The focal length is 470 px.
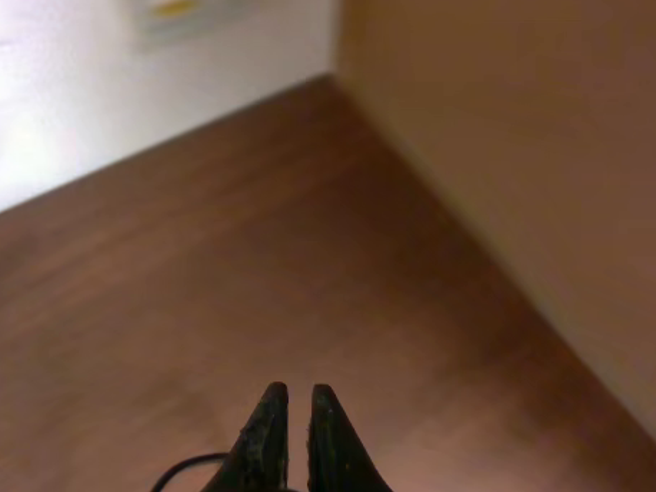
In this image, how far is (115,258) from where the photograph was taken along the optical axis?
0.486 m

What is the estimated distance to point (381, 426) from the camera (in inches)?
17.06

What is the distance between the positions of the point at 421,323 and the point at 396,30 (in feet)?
1.012

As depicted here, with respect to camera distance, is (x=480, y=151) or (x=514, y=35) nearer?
(x=514, y=35)

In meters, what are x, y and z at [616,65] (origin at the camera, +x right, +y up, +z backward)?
(0.194, 0.122, -0.323)

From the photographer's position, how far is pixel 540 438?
1.452ft

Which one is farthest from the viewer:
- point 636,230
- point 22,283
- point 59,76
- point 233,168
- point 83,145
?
point 233,168

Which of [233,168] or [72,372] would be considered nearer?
[72,372]

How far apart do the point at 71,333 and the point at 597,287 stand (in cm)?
49.8

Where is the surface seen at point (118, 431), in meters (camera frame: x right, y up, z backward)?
(-0.189, -0.167, -0.408)

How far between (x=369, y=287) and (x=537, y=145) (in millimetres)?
209

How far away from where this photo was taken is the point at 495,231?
1.693 feet

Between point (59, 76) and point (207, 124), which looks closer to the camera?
point (59, 76)

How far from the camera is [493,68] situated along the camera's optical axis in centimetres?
41.2

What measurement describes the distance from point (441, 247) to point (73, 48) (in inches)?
16.47

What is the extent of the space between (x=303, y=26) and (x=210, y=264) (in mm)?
302

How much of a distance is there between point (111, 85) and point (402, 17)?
0.305m

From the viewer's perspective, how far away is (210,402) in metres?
0.427

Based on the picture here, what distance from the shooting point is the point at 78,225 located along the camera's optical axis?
50.0 cm

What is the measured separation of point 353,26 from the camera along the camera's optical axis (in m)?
0.556

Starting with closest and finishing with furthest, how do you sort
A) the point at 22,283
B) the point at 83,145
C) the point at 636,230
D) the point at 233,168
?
the point at 636,230
the point at 22,283
the point at 83,145
the point at 233,168

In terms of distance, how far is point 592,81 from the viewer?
343 millimetres

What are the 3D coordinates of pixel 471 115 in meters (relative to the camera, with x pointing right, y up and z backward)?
(0.140, 0.128, -0.464)
